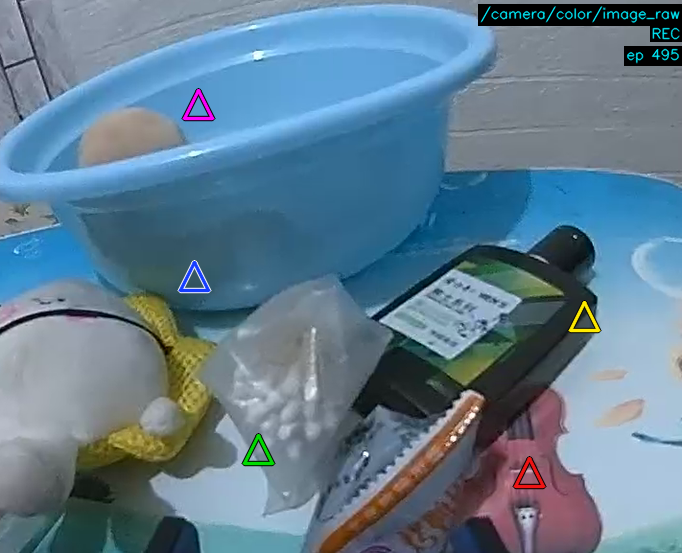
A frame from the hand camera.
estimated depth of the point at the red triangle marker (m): 0.167
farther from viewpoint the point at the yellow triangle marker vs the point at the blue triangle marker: point at the blue triangle marker
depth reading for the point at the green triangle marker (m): 0.142
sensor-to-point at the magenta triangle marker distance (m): 0.371
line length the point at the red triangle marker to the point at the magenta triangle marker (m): 0.308
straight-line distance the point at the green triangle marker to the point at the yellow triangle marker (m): 0.122
